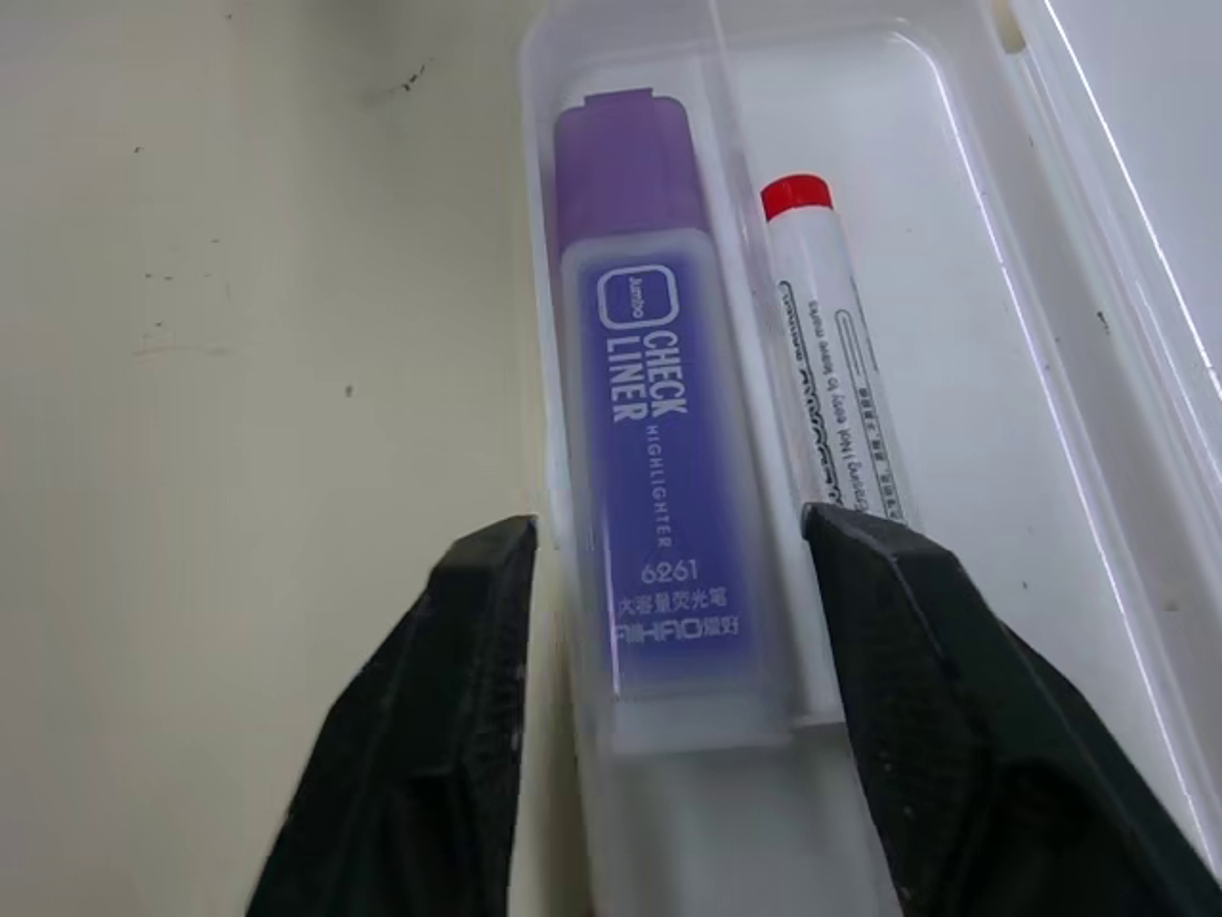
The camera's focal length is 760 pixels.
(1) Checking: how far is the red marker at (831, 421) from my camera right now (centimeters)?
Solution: 11.9 centimeters
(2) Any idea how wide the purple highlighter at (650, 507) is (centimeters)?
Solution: 2.6 centimeters
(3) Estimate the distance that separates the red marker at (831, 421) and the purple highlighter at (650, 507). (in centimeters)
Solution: 3.7 centimeters
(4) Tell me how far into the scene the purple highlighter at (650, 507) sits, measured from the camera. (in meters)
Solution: 0.101 meters
